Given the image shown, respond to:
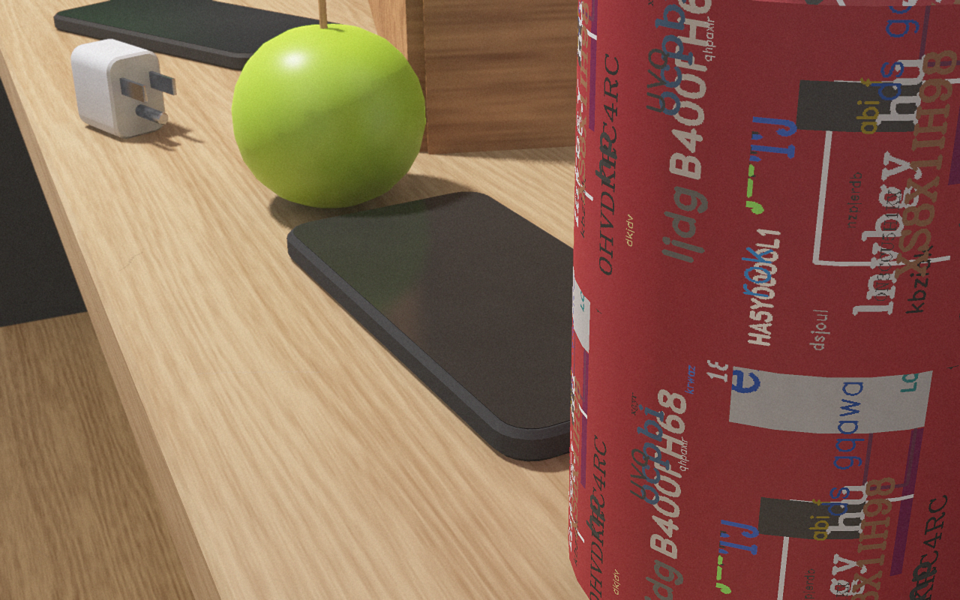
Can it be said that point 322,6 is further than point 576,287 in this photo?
Yes

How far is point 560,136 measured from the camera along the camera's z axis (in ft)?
1.59

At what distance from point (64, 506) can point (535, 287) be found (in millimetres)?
1363

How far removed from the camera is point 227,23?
64.0 cm

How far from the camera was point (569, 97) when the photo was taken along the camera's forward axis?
0.48 metres

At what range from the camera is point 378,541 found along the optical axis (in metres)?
0.26

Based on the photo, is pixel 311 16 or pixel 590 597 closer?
pixel 590 597

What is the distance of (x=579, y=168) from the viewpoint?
210 mm

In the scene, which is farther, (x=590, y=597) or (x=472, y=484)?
(x=472, y=484)

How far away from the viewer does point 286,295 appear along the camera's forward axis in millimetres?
369

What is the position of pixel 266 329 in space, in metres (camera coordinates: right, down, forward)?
(-0.058, 0.008, 0.349)

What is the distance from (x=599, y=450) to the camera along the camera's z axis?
218 millimetres

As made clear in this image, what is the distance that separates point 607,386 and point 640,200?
35 mm

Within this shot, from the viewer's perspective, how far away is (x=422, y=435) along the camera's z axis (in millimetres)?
298

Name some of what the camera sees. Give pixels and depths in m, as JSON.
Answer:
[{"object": "charger", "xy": [120, 88], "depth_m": 0.492}]

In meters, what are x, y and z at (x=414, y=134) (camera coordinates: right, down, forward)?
(-0.021, -0.053, 0.415)

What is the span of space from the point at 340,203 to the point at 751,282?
0.816ft

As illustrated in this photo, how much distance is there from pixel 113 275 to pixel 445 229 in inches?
3.90
